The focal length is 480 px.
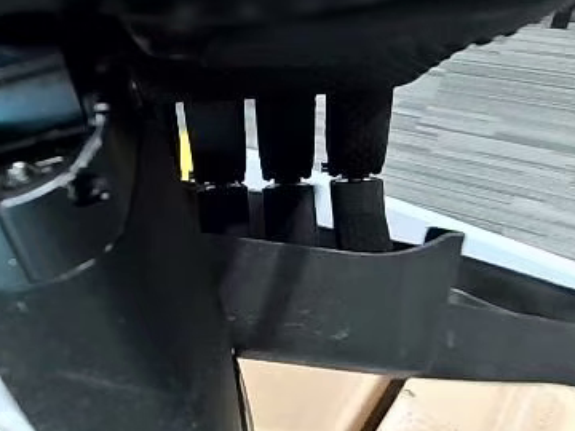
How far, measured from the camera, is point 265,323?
0.094 metres

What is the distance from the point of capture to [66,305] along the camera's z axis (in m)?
0.059

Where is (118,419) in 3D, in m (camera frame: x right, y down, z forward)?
(-0.025, 0.030, 0.068)

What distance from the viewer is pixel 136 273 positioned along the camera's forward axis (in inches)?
2.47

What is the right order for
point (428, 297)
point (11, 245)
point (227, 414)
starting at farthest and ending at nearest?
point (428, 297)
point (227, 414)
point (11, 245)

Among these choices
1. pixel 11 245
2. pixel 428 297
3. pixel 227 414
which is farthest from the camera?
pixel 428 297

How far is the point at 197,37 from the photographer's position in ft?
0.197

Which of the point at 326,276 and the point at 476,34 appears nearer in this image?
the point at 476,34

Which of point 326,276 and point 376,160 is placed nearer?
point 326,276

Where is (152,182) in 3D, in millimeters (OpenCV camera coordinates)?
(-19, -5, 66)

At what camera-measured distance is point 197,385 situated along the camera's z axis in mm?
74

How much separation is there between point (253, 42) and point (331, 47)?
0.011 metres

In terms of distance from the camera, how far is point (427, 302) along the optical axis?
0.107 metres

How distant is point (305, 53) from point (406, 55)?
0.016 meters

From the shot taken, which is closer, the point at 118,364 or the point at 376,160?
the point at 118,364

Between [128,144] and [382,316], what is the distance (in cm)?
6.5

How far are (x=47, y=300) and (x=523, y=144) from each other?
1344mm

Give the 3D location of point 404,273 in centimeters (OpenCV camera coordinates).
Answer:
(2.4, 1.2, 10.3)

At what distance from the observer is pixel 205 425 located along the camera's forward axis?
77mm

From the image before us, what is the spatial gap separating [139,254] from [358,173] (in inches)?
3.03

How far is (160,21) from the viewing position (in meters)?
0.055

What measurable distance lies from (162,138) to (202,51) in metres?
0.013

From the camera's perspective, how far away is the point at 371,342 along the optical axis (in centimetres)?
10.3
